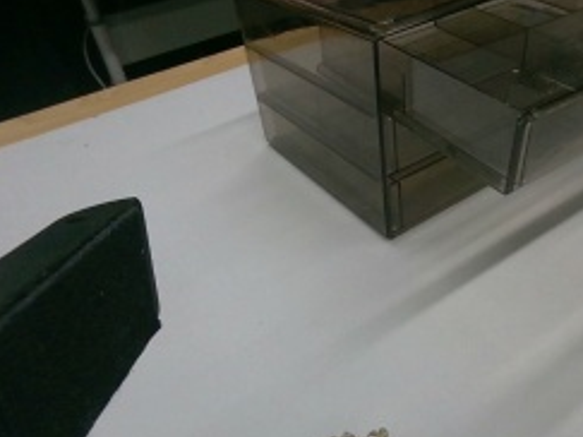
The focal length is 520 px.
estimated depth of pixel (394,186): 25.0 centimetres.
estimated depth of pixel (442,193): 27.1 centimetres.
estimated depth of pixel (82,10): 164.3 centimetres.
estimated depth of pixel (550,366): 19.1 centimetres.
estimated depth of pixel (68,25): 163.9 centimetres.
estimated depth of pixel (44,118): 48.7 centimetres.
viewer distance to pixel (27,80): 164.7 centimetres.
